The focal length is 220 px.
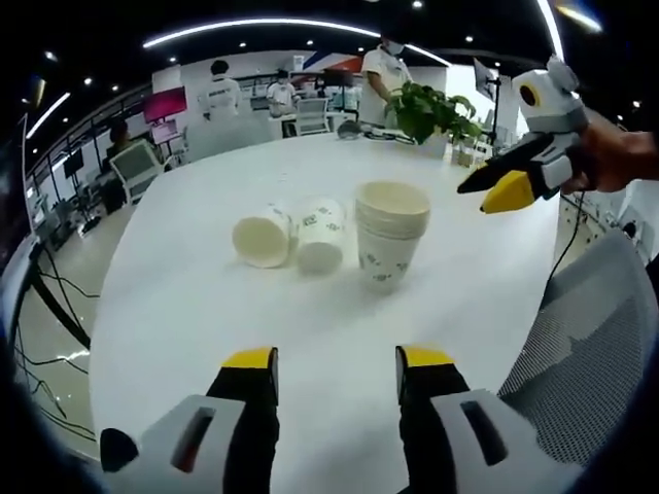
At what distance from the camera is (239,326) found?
0.684ft

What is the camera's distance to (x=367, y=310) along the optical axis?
0.227 m

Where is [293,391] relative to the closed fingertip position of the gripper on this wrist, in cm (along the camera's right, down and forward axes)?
(-3.3, 7.3, 3.4)

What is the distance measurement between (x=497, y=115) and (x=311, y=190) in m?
2.296

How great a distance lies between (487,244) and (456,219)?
0.085 meters

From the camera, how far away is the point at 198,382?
152 mm

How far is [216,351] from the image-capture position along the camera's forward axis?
0.598 ft

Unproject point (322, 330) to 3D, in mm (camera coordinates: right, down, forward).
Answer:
(-12, 82, 209)

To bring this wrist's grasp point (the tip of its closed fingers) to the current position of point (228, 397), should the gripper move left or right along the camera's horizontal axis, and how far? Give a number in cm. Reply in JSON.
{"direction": "left", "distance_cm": 3.6}

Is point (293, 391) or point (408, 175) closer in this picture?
point (293, 391)

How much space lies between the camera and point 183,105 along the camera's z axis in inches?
68.25

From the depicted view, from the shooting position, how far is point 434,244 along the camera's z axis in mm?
317

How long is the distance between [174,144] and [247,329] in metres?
3.140

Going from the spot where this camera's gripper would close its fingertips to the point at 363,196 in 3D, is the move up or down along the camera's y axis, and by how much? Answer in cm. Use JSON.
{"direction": "up", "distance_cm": 10.2}

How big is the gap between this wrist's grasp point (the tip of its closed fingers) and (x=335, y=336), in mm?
87

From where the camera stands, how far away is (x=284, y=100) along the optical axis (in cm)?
324.4

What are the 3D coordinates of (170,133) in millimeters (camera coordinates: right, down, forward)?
(-1996, -1405, 1805)

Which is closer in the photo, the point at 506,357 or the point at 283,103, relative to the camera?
the point at 506,357

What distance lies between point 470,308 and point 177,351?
340 millimetres

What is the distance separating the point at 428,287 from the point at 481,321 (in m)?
0.081

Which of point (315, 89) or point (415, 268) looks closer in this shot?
point (415, 268)

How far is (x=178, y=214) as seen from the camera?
0.416 metres

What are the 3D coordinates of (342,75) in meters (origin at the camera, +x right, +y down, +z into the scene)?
(0.144, -3.300, 3.198)

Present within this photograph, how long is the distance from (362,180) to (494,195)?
40.9 centimetres

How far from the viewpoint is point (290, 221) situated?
0.900ft

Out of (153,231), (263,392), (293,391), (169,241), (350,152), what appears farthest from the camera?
(350,152)

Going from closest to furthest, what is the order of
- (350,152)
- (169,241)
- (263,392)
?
(263,392) → (169,241) → (350,152)
